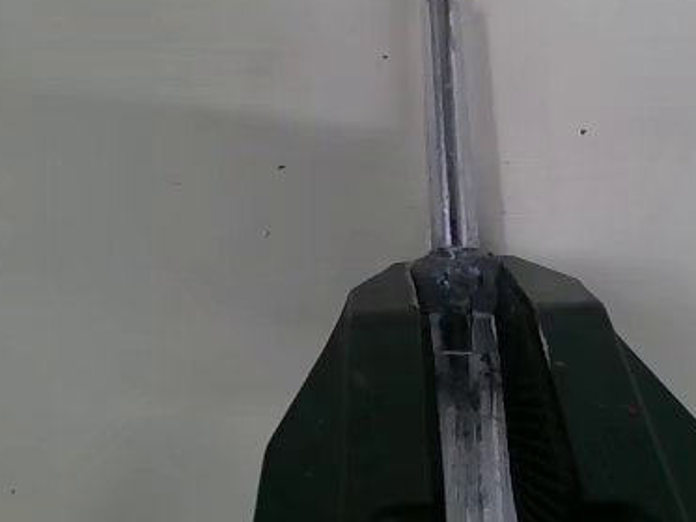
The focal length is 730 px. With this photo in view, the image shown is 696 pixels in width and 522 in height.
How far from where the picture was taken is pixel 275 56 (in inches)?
4.08

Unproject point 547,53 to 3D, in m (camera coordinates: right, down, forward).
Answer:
(0.029, -0.031, 0.105)

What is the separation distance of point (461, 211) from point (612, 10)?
0.039 meters

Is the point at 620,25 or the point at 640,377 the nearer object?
the point at 640,377

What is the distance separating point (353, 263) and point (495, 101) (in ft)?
0.102

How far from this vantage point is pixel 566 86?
0.342 ft

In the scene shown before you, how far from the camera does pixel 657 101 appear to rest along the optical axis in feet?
0.344

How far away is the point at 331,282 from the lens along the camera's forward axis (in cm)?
10.1

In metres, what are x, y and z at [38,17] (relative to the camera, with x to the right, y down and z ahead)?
(-0.043, -0.034, 0.103)

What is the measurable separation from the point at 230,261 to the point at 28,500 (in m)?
0.040

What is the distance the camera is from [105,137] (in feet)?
0.335

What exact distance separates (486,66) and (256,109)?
1.32 inches

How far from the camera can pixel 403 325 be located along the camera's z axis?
0.079 m

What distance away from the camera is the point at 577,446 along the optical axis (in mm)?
63

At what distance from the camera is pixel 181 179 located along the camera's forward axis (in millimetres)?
102

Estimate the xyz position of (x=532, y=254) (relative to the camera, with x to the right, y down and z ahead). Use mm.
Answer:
(26, -1, 102)

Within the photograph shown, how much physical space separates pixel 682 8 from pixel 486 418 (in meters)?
0.068

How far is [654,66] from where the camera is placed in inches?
4.14

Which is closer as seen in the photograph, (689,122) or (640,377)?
(640,377)

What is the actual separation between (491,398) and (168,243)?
4.8 centimetres
